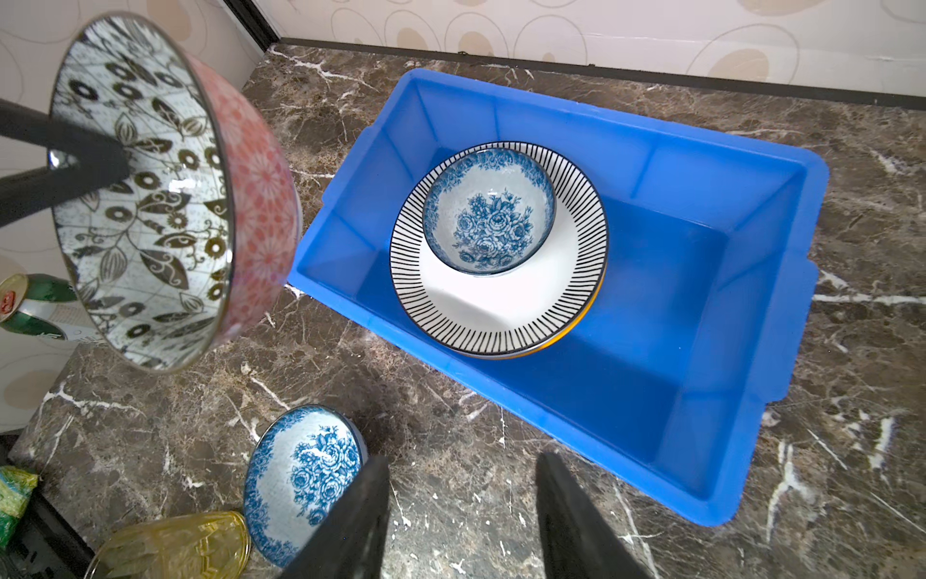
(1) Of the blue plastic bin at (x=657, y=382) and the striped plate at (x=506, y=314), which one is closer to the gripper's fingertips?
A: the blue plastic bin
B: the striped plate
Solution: B: the striped plate
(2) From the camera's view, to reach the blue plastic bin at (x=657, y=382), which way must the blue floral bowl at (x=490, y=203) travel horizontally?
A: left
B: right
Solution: B: right
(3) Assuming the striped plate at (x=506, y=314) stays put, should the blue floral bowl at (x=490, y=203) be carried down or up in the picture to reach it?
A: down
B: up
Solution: A: down
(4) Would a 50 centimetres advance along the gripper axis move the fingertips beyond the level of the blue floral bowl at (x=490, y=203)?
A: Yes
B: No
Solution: A: Yes
